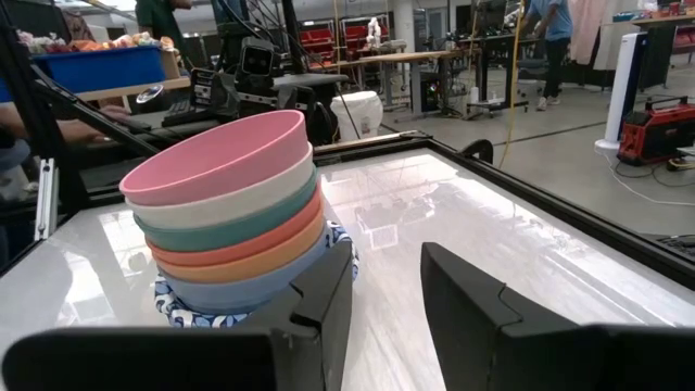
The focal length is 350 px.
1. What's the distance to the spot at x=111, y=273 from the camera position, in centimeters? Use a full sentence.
Looking through the camera, the spot at x=111, y=273 is about 47.4 cm away.
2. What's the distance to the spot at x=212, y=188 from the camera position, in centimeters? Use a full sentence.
Looking through the camera, the spot at x=212, y=188 is about 23.0 cm away.
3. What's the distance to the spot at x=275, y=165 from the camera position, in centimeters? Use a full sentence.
Looking through the camera, the spot at x=275, y=165 is about 24.6 cm away.
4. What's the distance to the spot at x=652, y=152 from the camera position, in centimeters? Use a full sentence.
Looking through the camera, the spot at x=652, y=152 is about 270.5 cm away.
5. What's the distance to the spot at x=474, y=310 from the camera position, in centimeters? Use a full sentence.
Looking through the camera, the spot at x=474, y=310 is about 6.6 cm away.
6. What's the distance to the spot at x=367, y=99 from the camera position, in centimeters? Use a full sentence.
Looking through the camera, the spot at x=367, y=99 is about 335.9 cm away.
